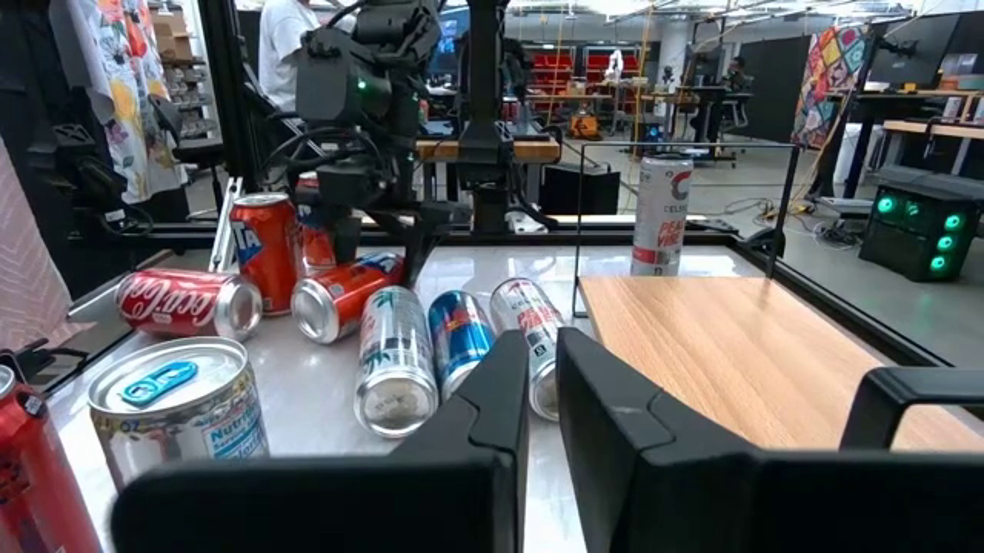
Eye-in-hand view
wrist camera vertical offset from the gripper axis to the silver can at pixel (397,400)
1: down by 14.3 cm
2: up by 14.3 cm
1
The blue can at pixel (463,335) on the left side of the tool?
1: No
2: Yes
2
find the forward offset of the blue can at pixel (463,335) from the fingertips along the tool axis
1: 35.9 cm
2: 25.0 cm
2
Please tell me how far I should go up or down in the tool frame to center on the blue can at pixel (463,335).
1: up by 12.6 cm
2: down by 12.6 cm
2
